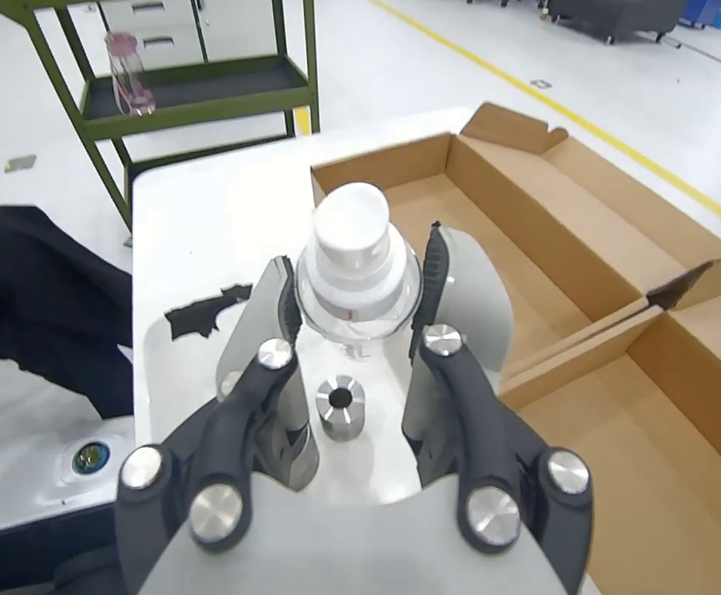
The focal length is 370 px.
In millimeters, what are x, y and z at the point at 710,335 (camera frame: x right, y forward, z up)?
(301, 299, -35)

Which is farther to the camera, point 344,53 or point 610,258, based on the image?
point 344,53

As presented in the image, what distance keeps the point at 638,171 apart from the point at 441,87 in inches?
46.00

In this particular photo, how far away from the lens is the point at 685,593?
248 mm

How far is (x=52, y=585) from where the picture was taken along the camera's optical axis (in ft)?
1.769

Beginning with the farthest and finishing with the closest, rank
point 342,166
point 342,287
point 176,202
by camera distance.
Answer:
point 176,202
point 342,166
point 342,287

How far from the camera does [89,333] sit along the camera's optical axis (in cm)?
58.0

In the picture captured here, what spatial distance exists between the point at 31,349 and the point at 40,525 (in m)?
0.234

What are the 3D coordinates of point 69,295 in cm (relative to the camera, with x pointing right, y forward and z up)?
(-42.0, 53.4, 0.2)

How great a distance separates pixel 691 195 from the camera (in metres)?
1.440

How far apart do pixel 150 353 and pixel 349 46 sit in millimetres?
2873

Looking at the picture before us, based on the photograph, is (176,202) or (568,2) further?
(568,2)

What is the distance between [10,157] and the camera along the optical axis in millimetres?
1590

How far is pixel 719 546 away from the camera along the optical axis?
0.859ft

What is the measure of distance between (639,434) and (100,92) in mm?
1462

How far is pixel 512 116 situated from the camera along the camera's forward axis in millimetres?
503

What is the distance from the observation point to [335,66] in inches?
88.99

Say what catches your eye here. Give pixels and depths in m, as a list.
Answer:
- metal bushing (340,405): 0.304 m
